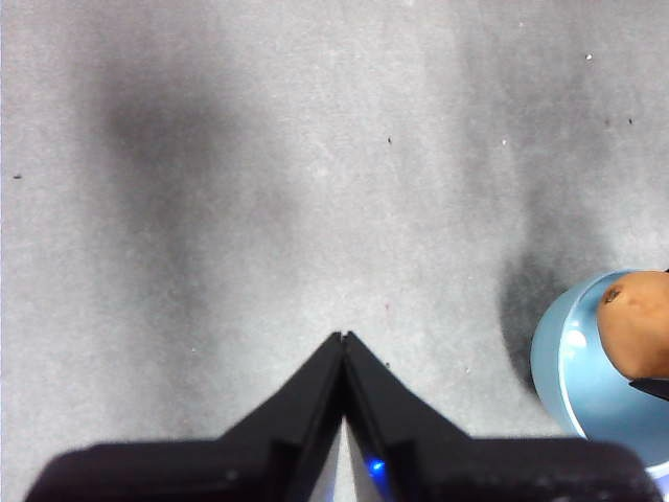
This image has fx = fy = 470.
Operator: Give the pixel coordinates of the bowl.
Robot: <575, 370>
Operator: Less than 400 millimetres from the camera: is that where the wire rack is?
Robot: not in frame
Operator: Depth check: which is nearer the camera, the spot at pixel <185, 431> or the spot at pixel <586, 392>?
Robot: the spot at pixel <185, 431>
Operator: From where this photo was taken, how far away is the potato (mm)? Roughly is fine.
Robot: 260 millimetres
